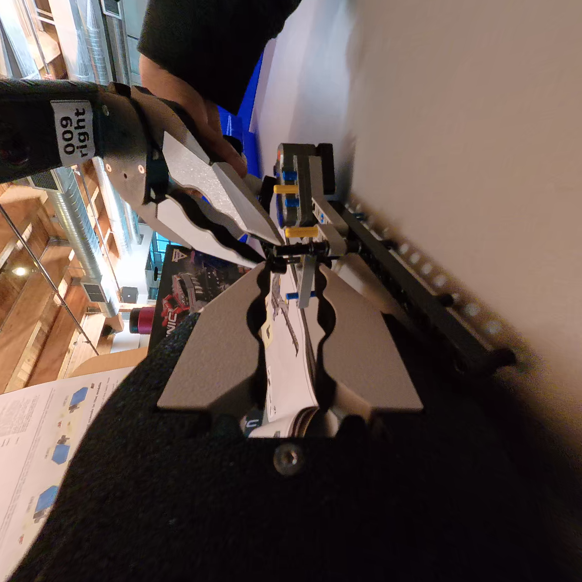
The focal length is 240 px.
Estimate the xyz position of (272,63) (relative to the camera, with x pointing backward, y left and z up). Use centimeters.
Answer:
(-39.1, 3.0, 36.4)

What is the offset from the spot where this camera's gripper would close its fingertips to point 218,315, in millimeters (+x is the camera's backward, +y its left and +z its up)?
(58, 28, -24)

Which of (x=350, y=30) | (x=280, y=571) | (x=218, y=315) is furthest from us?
(x=350, y=30)

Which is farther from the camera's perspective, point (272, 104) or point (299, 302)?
point (272, 104)

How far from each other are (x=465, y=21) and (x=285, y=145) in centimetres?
9.3

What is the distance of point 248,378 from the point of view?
70mm

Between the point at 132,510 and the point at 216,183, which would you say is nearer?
the point at 132,510

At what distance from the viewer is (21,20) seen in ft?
9.296

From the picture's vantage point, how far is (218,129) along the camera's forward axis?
0.218 meters

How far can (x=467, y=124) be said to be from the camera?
0.289 ft

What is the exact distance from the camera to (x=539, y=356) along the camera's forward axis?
6.5cm

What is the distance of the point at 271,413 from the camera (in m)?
0.269

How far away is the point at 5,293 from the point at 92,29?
4.458 m

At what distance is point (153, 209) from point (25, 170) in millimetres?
69

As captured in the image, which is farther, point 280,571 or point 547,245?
point 547,245

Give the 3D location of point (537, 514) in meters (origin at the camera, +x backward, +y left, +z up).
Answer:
(-0.064, -0.064, -0.058)

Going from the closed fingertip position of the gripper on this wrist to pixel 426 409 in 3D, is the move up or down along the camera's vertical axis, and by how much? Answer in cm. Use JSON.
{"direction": "down", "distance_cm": 4.5}

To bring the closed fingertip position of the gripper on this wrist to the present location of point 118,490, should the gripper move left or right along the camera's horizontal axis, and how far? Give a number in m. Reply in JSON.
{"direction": "left", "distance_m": 0.033}

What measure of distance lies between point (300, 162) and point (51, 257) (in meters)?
5.997

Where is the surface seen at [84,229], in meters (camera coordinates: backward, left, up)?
(-3.965, 3.359, 0.992)

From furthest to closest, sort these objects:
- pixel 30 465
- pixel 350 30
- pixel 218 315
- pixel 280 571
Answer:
pixel 30 465
pixel 350 30
pixel 218 315
pixel 280 571

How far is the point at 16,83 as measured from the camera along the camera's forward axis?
0.434 ft

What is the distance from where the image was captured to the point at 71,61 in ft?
12.749

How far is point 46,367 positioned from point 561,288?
21.254 ft

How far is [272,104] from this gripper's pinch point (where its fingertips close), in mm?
349

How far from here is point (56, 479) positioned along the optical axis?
34.6cm

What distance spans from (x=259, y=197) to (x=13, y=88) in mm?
139
